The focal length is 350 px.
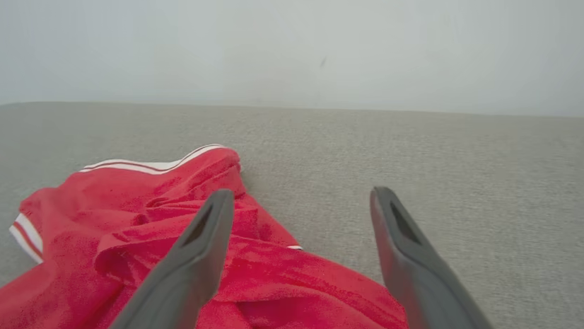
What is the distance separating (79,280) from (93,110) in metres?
0.36

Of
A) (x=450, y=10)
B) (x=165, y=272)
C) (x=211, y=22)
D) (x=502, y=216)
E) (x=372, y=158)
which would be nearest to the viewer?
(x=165, y=272)

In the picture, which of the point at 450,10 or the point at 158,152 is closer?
the point at 158,152

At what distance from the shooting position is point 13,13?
66.8 centimetres

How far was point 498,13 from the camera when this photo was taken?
44.4 centimetres

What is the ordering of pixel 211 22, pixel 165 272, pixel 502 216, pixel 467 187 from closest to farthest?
pixel 165 272
pixel 502 216
pixel 467 187
pixel 211 22

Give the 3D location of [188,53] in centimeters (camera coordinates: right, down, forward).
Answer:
(-17.4, -18.8, 61.3)

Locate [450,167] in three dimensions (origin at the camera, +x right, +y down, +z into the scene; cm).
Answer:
(14.0, 0.2, 29.7)

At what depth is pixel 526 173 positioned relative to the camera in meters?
0.28

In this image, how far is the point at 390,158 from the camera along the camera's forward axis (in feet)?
1.04

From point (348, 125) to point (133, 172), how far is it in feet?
0.72

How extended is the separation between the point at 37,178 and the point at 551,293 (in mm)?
456

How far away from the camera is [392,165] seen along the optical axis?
308 millimetres

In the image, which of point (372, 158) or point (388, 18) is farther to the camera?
point (388, 18)

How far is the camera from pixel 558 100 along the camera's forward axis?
0.48 m

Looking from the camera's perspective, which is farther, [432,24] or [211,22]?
[211,22]

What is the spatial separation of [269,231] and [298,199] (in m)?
0.05

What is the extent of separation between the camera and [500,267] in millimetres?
208

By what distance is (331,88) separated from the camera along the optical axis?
57.1 cm

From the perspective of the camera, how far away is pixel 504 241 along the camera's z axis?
0.22 metres

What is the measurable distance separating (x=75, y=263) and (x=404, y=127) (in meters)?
0.31

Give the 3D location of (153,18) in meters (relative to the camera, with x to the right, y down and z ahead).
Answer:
(-0.225, -0.238, 0.594)

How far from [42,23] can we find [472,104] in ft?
2.50
